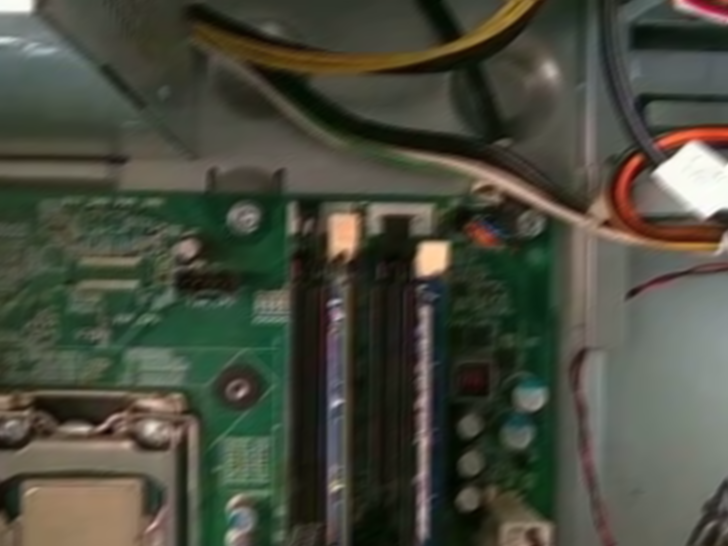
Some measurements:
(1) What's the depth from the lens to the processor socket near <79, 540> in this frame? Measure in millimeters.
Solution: 204 mm
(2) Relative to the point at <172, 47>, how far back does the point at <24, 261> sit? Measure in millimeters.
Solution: 44 mm
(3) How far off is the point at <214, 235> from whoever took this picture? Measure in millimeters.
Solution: 211 mm
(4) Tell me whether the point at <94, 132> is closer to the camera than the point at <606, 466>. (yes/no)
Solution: yes
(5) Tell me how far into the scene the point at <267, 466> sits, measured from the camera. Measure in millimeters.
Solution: 214 mm
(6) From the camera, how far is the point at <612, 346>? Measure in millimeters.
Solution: 228 mm
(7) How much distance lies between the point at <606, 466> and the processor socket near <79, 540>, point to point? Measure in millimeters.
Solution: 140 mm
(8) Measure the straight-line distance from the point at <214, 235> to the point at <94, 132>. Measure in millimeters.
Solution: 60 mm
